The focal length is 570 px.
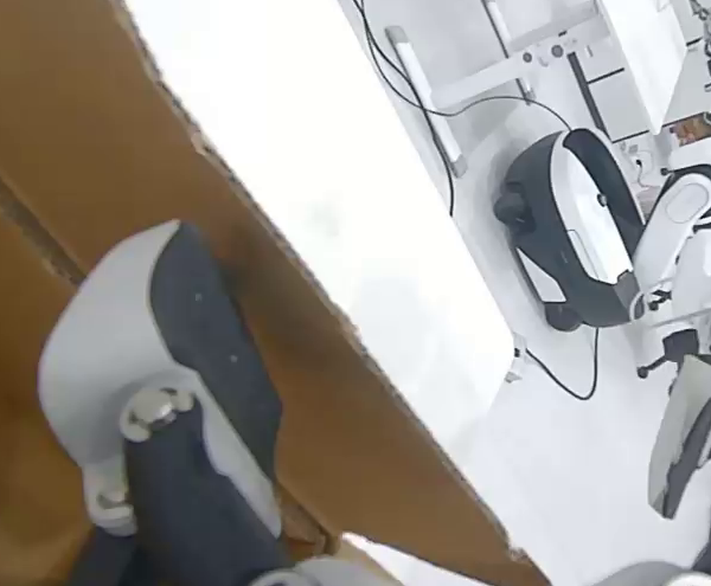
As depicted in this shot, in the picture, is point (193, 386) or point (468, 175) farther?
point (468, 175)

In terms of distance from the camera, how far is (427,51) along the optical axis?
183.6cm

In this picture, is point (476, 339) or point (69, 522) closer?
point (69, 522)

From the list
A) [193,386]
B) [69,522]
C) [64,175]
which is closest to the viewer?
[193,386]

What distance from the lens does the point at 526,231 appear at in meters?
1.845

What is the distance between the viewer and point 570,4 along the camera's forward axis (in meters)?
2.816

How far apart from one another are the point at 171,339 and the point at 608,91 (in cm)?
316.9

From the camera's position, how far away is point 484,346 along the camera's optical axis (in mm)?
642

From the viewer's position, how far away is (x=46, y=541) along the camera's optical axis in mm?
329

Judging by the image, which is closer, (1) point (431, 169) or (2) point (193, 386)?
(2) point (193, 386)

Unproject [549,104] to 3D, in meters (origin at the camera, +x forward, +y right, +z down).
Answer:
(2.403, 0.865, -0.856)

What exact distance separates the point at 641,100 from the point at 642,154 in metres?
1.884

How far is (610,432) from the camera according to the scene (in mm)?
2300

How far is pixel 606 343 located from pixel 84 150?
8.319ft

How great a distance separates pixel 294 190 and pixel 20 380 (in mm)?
244

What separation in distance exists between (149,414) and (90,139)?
0.325 ft

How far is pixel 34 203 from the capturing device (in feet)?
0.630

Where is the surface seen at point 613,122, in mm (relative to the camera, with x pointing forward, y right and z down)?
(2839, 1395, -934)

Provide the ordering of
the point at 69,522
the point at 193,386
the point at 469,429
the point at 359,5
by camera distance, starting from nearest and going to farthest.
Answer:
the point at 193,386
the point at 69,522
the point at 469,429
the point at 359,5

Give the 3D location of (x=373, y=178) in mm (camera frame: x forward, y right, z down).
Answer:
(552, 18, -111)

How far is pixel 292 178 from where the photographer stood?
48.2cm

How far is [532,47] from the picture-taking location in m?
1.387

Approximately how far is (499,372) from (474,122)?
1.473 m
